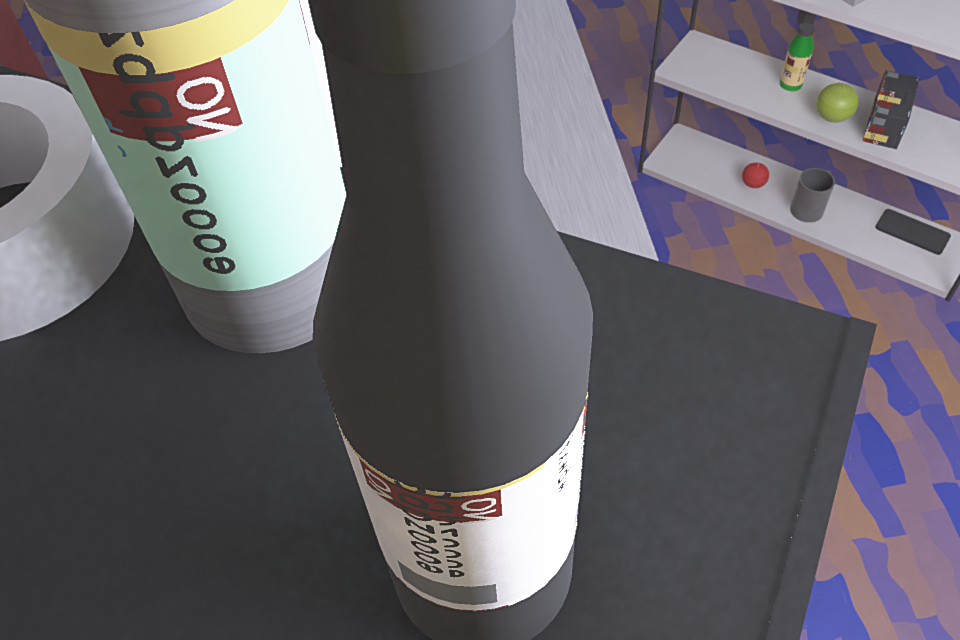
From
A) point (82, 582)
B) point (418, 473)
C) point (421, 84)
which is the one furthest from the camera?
point (82, 582)

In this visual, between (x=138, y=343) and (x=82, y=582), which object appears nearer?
(x=82, y=582)

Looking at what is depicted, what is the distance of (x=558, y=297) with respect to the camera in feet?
0.573

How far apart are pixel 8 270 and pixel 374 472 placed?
22.0 cm

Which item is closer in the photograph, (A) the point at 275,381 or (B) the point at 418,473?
(B) the point at 418,473

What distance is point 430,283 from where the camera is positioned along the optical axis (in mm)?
157

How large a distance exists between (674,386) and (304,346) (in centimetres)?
14.5

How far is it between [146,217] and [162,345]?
0.074 metres

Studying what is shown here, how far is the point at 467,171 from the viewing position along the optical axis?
0.142 metres

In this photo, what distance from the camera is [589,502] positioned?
1.039 feet

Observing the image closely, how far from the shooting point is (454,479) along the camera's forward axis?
0.625ft

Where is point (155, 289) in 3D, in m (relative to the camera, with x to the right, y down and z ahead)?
(-0.137, -0.013, 0.384)

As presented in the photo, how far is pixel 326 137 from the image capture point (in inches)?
12.49

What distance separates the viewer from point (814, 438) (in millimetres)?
327

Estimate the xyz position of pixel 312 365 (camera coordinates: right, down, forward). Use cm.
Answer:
(-6.6, 1.8, 35.7)

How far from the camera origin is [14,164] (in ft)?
1.369

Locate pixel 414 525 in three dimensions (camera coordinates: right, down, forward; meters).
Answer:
(-0.015, 0.048, 0.215)

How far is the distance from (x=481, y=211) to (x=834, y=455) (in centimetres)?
22.3

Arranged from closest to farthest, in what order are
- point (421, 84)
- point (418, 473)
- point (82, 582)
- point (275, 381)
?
point (421, 84) < point (418, 473) < point (82, 582) < point (275, 381)

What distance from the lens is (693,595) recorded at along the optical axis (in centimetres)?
29.6

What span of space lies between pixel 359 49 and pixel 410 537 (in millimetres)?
134

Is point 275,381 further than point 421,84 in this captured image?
Yes

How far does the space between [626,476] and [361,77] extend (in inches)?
8.81
